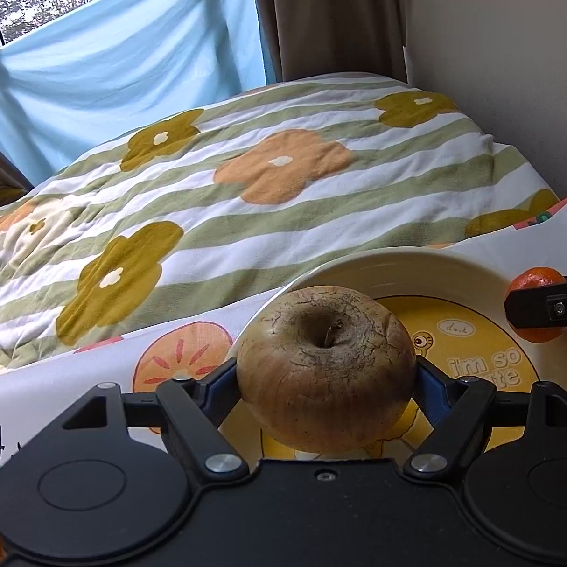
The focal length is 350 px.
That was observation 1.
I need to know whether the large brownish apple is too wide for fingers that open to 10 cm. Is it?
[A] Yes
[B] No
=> B
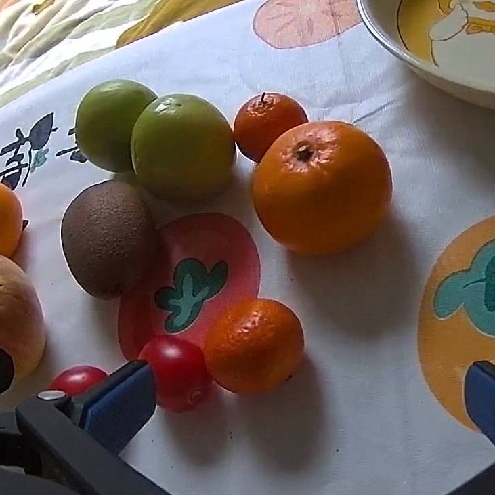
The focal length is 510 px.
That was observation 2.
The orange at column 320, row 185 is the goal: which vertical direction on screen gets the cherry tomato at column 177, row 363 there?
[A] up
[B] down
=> A
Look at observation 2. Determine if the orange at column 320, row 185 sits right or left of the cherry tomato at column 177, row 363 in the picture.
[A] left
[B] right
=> B
